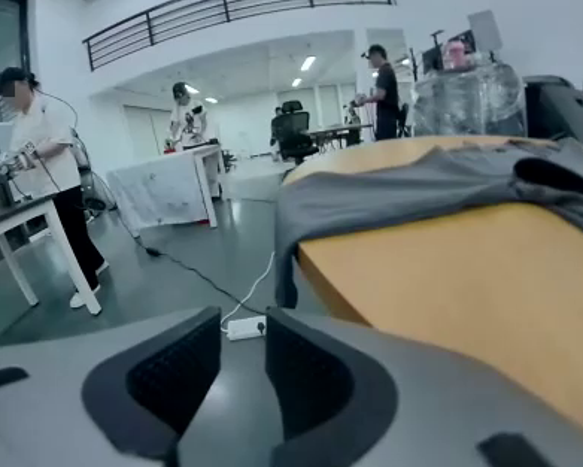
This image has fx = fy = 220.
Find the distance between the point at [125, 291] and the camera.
Estimated at 125.9 cm.

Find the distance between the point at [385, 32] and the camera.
Estimated at 306.3 cm.

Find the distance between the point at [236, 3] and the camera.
Estimated at 262.5 cm.

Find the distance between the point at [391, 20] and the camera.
Estimated at 285.8 cm.

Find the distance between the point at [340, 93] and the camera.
Estimated at 693.9 cm.

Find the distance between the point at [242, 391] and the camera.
Estimated at 75.7 cm.

